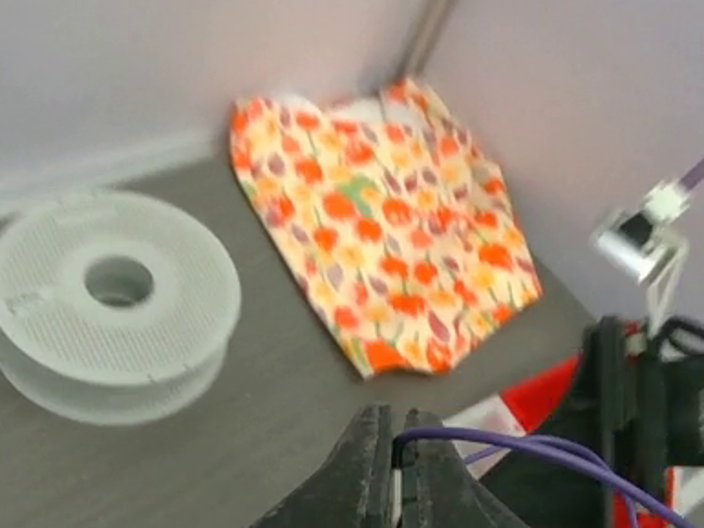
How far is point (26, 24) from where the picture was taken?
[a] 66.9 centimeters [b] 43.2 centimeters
a
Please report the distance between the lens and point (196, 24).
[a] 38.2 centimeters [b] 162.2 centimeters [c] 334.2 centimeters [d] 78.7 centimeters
d
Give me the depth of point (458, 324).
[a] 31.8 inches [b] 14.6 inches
a
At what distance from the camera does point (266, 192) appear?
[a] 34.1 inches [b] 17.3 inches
a
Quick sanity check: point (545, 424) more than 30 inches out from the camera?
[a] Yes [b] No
b
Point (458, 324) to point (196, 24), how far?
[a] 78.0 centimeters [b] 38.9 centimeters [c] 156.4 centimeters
b
